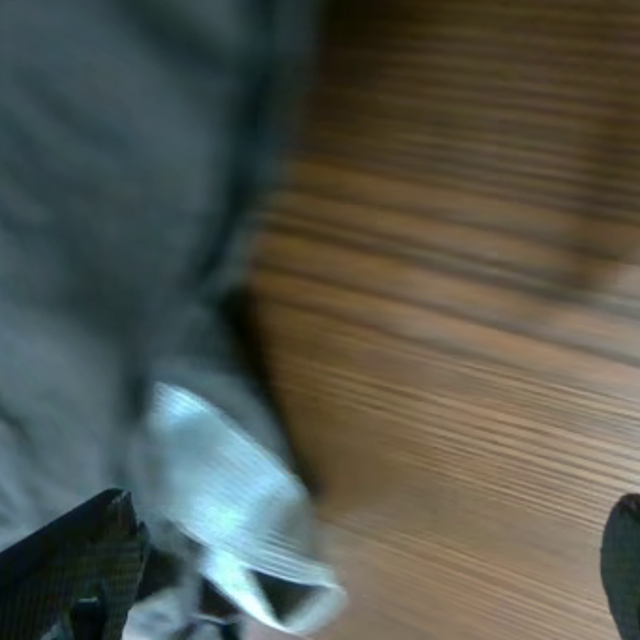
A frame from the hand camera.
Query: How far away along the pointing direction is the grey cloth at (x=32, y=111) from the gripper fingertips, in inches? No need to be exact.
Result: approx. 3 in
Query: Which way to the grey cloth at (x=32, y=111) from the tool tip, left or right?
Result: left
